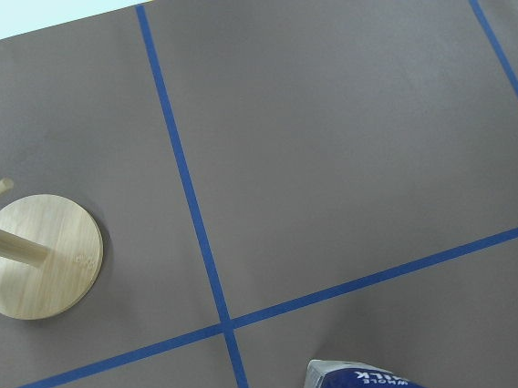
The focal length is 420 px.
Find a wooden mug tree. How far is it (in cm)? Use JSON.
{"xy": [42, 240], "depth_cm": 43.2}
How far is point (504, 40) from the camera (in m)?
0.514
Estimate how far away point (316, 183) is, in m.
0.465
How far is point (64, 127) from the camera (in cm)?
47.5
